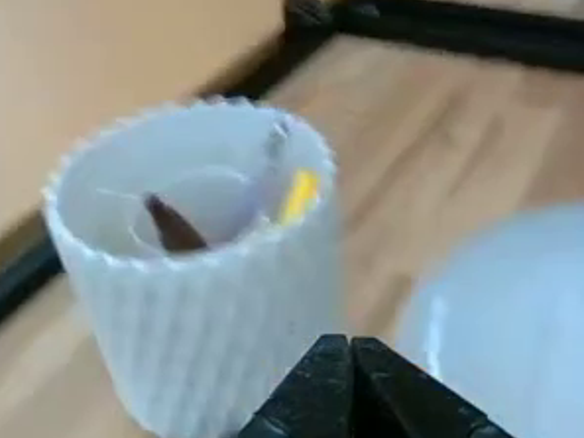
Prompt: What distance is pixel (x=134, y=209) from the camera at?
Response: It's roughly 11.4 inches from the lens.

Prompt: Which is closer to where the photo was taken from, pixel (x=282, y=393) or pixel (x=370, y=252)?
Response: Pixel (x=282, y=393), I think.

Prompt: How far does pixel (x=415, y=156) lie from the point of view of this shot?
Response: Roughly 18.6 inches from the viewpoint.

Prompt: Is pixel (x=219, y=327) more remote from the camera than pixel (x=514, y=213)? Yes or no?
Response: no

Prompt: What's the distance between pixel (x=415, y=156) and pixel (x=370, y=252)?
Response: Just about 4.3 inches.

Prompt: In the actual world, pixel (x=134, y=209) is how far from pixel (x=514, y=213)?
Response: 9.8 inches

